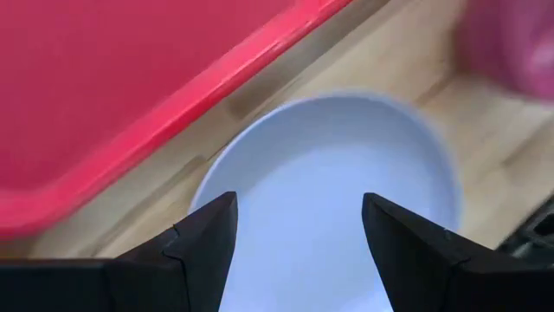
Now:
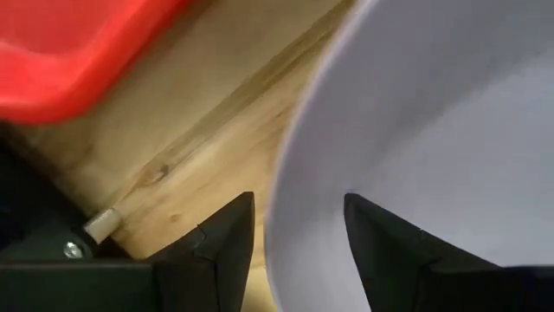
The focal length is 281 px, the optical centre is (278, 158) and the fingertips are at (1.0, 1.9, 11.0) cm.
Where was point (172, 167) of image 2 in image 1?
[101, 247]
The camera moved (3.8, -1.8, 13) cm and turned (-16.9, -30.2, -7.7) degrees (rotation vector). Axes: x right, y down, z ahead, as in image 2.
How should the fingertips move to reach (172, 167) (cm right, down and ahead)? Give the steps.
Match in image 1: (101, 247)
Lens distortion: small
With the camera's turn undone = (101, 247) rotated by (16.9, 30.2, 7.7) degrees = (268, 142)
Parallax in x = 268 − 172 = 96 px
Pixels from centre = 268 − 278 = -10 px
Depth = (focal length × move right − pixels from centre × move ahead) / parallax = (281 × 3.8 − (-10) × 13) / 96 = (1067.8 − (-130)) / 96 = 1197.8 / 96 = 12.5 cm
Right of the camera = (x − centre x) × depth / focal length = (172 − 278) × 12.5 / 281 = -4.7 cm
Down from the camera = (y − centre y) × depth / focal length = (167 − 158) × 12.5 / 281 = 0.4 cm
From the fingertips = (right, down, depth) − fingertips = (-4.7, 0.4, 12.5) − (1.0, 1.9, 11.0) = (-5.7, -1.5, 1.5) cm
Between the fingers? no
